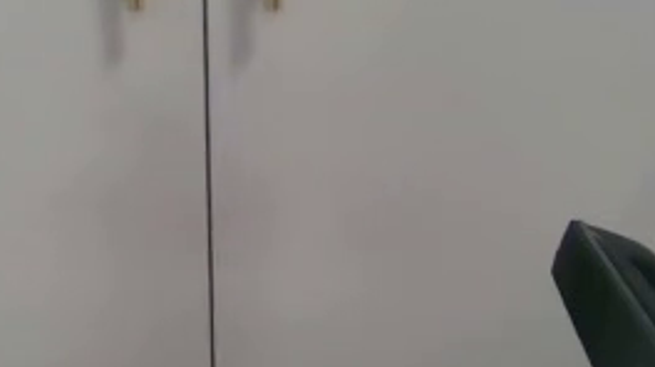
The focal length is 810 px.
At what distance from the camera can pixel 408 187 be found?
0.641 meters

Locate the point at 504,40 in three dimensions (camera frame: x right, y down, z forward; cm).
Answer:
(11.4, -9.3, 58.3)

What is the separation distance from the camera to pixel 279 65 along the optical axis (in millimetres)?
573

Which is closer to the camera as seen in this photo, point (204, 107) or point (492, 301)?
point (204, 107)

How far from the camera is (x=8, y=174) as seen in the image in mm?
591

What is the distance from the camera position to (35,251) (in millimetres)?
633

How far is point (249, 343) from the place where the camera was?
0.716 m

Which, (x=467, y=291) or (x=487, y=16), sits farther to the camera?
(x=467, y=291)

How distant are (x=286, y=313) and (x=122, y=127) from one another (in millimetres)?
223

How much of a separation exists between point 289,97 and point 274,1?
0.081 metres

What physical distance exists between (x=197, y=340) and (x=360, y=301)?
0.487 ft

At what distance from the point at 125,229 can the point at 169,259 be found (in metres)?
0.046

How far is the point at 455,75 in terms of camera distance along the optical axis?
0.594 meters

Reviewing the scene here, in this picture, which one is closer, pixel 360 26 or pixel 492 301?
pixel 360 26

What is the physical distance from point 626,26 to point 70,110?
380 millimetres

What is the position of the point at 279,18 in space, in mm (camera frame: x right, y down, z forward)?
(-35, -107, 555)

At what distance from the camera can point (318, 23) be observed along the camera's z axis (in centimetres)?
56.1

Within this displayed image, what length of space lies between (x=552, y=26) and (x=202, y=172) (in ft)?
0.850

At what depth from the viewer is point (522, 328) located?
0.737 meters

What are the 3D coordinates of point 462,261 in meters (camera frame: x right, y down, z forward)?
(0.107, 0.065, 0.688)

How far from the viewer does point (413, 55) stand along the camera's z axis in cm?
58.2
